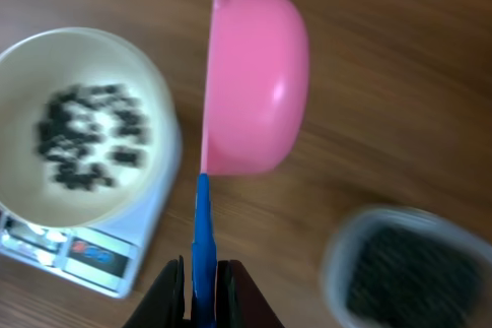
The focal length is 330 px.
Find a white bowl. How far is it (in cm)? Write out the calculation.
Location: (68, 56)
Edge pixels: (68, 28), (68, 226)
Size in the image = 226 − 28 = 198 px
Actual size ≈ 16.6 cm
Depth = focal length × actual size / size in the image = 330 × 16.6 / 198 = 27.7 cm
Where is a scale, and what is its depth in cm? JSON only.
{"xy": [92, 254], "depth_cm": 34.0}
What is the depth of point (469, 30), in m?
0.380
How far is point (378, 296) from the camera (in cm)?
30.4
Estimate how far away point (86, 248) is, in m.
0.340
